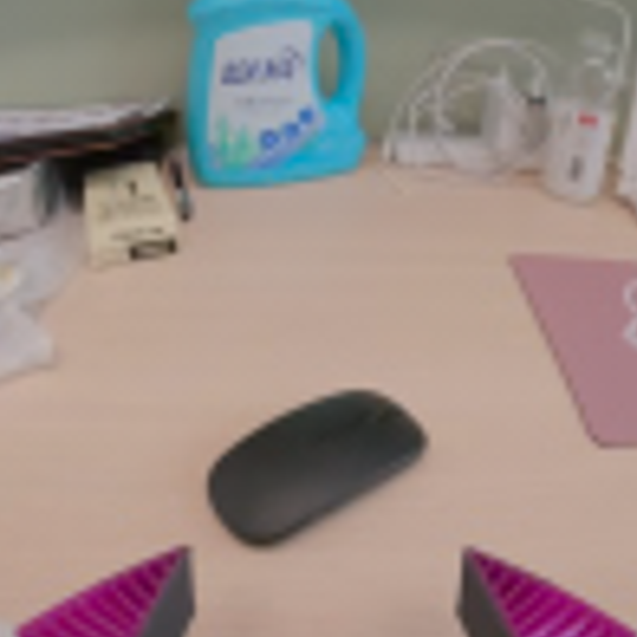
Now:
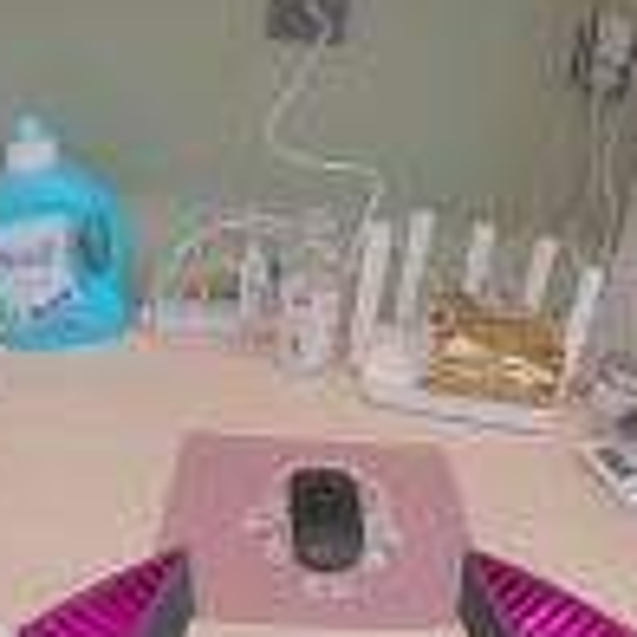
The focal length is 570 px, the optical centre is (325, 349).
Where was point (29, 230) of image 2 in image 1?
[264, 36]
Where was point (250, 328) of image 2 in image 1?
[510, 158]
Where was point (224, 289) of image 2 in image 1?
[463, 123]
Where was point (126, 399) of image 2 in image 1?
[413, 228]
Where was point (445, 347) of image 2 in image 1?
out of view
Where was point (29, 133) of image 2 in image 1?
out of view
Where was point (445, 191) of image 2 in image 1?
out of view
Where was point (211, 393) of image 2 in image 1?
[502, 220]
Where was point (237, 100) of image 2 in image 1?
out of view
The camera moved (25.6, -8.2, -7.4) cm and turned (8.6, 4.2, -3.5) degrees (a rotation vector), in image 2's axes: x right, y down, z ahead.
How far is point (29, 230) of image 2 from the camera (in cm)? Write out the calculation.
Same point in image 1: (264, 36)
Lens distortion: too large to triangulate
Depth ≈ 56.2 cm
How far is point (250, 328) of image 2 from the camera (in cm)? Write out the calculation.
Same point in image 1: (510, 158)
Lens distortion: too large to triangulate
Depth ≈ 68.9 cm
